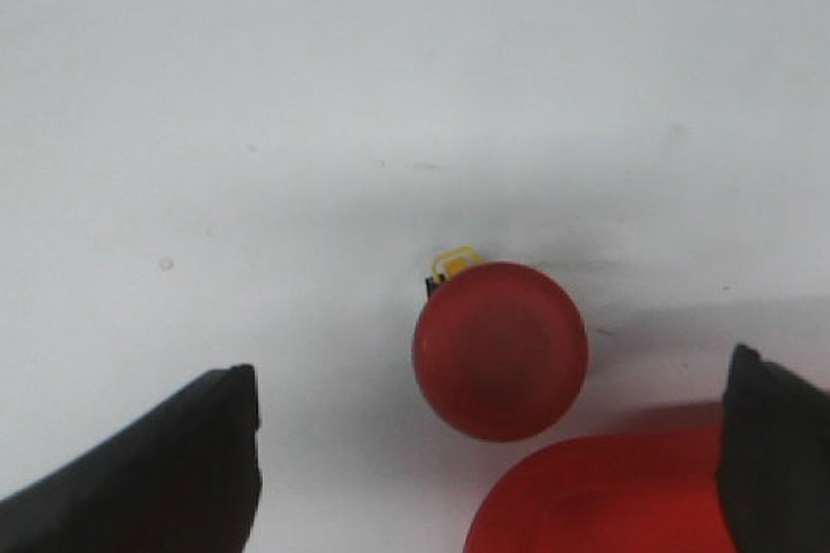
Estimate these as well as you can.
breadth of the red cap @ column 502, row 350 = 4 cm
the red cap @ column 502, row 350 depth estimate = 17 cm
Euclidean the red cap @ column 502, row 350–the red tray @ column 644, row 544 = 11 cm
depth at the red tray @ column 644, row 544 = 24 cm
